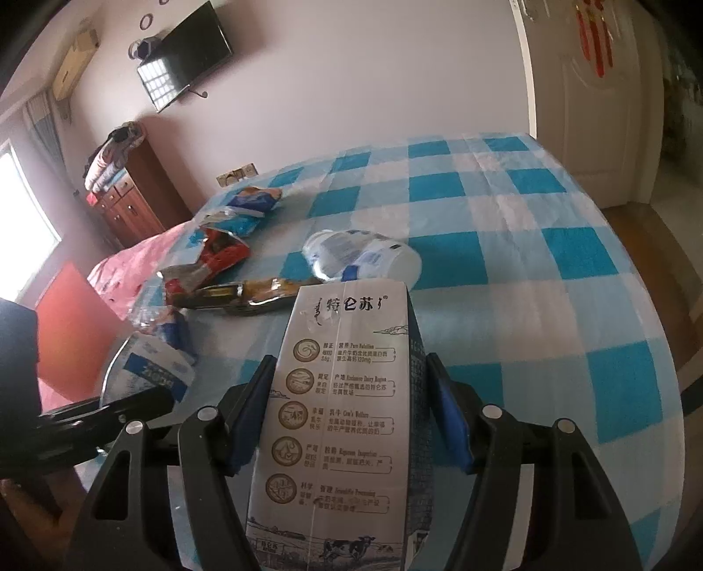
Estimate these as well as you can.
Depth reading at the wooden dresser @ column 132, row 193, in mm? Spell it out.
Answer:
one thousand three hundred ninety-one millimetres
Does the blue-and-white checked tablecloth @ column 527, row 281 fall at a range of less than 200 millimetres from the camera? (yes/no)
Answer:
yes
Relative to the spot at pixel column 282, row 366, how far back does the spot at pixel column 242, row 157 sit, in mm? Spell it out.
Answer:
one thousand three hundred forty millimetres
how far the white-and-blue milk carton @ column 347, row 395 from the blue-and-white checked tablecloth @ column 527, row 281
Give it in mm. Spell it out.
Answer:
one hundred forty-one millimetres
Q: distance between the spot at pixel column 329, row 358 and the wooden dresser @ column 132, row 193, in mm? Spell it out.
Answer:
two thousand one hundred ninety-nine millimetres
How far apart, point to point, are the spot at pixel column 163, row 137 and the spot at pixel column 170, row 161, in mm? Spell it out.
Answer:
two hundred eight millimetres
